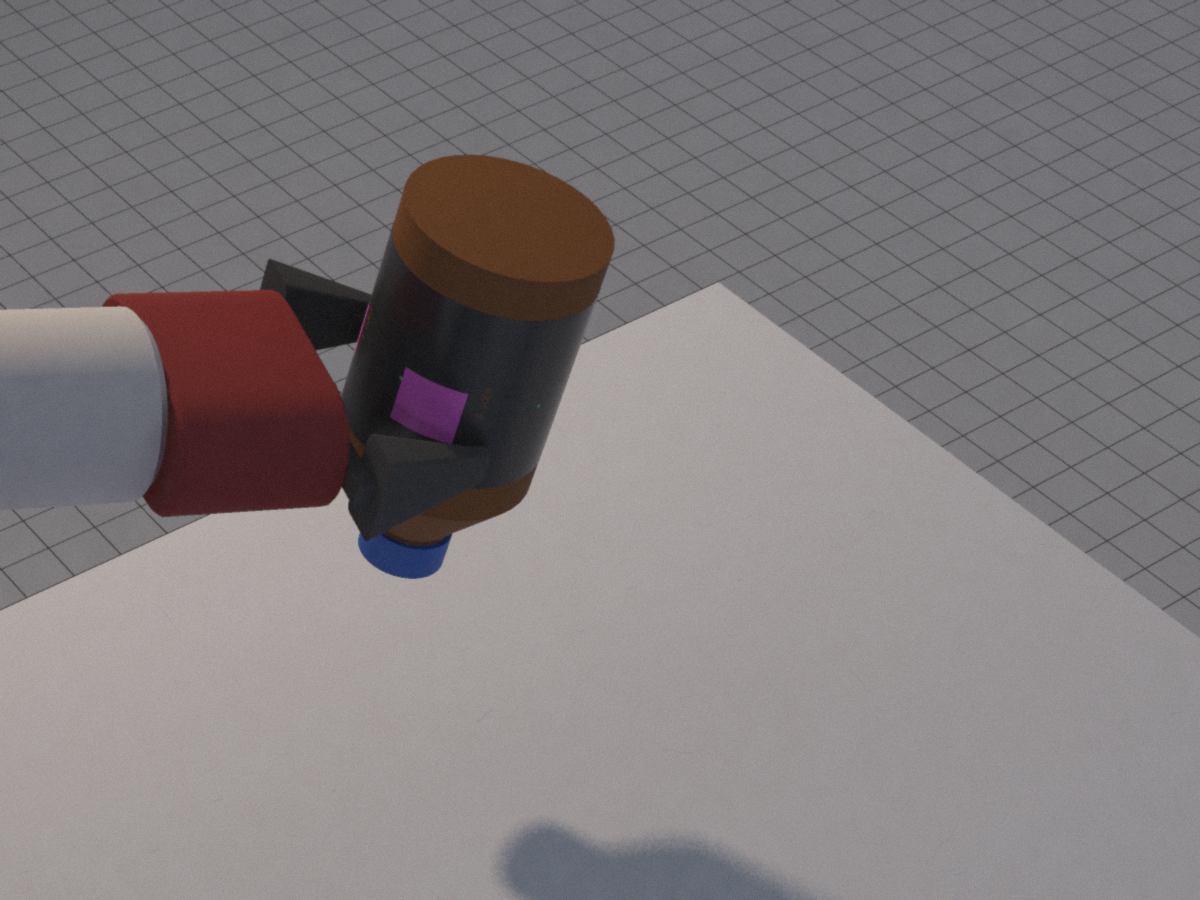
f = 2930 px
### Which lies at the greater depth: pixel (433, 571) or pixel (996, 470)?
Pixel (996, 470).

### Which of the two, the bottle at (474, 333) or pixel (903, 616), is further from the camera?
Pixel (903, 616).

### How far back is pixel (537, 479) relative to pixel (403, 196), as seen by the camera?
250 mm.

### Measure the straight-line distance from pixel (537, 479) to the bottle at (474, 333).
262 mm.

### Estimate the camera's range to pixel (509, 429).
928 mm.

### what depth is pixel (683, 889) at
989 mm.

